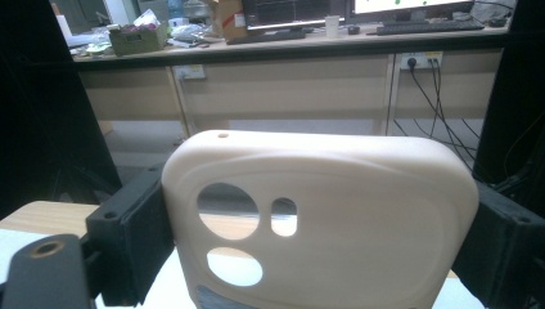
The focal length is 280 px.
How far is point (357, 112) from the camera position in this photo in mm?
1548

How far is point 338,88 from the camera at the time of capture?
4.897ft

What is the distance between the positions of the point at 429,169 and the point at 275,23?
6.024 feet

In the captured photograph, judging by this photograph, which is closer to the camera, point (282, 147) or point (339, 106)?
point (282, 147)

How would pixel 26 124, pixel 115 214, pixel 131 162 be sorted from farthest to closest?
pixel 131 162, pixel 26 124, pixel 115 214

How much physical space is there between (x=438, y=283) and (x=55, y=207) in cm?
66.7

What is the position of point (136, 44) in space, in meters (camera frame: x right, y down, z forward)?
(-0.757, -0.616, 1.553)

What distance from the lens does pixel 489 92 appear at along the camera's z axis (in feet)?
4.338

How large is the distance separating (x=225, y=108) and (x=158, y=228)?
1.646 meters

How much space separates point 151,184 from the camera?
7.8 cm

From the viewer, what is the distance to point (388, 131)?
5.138 ft

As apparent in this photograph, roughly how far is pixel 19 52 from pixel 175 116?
2.524 feet

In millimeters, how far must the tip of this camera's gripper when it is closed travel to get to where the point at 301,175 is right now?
43

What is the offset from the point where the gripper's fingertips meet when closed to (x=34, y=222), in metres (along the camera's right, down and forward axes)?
(-0.443, 0.116, 0.393)

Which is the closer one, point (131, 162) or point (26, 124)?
point (26, 124)

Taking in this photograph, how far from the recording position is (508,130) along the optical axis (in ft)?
3.489

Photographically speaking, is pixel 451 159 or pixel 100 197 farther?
pixel 100 197

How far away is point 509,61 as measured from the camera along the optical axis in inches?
37.56

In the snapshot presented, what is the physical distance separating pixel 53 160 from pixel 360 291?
5.463 feet

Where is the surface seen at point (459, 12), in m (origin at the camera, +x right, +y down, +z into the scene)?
(1.028, -0.782, 1.523)

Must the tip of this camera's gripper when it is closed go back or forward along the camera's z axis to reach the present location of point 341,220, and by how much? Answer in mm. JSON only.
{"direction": "back", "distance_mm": 41}

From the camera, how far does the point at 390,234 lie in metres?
0.071

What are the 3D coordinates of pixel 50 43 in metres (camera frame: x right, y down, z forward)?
(-0.895, -0.450, 1.120)

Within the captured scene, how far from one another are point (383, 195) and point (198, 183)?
0.156 ft

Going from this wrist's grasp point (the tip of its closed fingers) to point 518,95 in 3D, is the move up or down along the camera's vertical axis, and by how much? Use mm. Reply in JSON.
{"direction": "up", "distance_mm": 217}

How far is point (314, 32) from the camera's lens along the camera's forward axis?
1597 millimetres

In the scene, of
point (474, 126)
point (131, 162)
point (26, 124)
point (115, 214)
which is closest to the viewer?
point (115, 214)
